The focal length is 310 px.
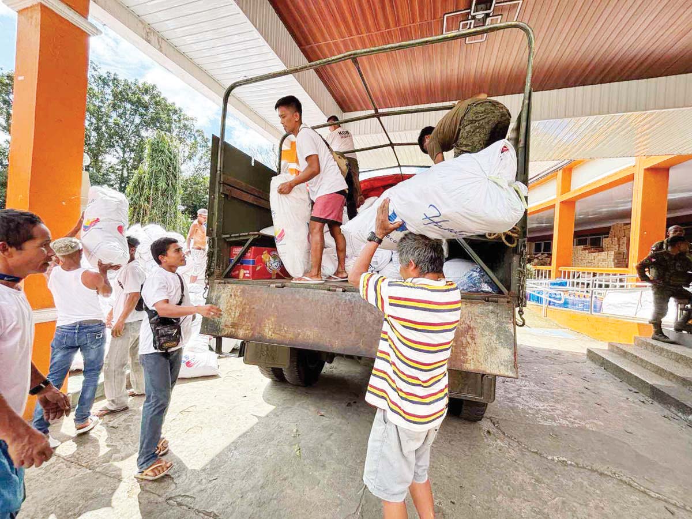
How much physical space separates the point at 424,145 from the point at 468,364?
2.26 metres

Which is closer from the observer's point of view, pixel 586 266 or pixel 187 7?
pixel 187 7

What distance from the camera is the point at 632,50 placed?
3.68 m

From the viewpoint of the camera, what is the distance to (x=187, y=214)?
56.9ft

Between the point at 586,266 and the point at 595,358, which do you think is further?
the point at 586,266

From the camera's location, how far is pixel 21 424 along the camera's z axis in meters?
0.94

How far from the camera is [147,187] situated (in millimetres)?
13773

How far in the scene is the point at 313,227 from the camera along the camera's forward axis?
2268 millimetres

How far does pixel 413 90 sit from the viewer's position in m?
4.74

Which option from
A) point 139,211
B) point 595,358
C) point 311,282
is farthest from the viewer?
point 139,211

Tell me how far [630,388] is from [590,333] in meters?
3.20

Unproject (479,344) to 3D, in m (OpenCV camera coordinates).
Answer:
(0.67, 0.43, 1.55)

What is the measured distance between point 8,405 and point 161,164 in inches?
628

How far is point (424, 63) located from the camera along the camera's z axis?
13.4 feet

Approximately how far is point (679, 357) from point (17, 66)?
7.66 metres

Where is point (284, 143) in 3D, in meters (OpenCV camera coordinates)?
(-0.72, -1.34, 3.57)

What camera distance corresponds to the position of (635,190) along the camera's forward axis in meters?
7.74

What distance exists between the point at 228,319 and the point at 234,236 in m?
0.63

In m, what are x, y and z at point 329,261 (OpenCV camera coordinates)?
(-0.13, 0.02, 2.50)

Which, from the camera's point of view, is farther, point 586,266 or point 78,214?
point 586,266

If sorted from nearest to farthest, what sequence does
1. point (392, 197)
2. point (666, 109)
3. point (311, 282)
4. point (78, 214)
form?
point (392, 197)
point (311, 282)
point (78, 214)
point (666, 109)

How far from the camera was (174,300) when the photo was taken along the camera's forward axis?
192 cm

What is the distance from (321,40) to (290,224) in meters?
2.89
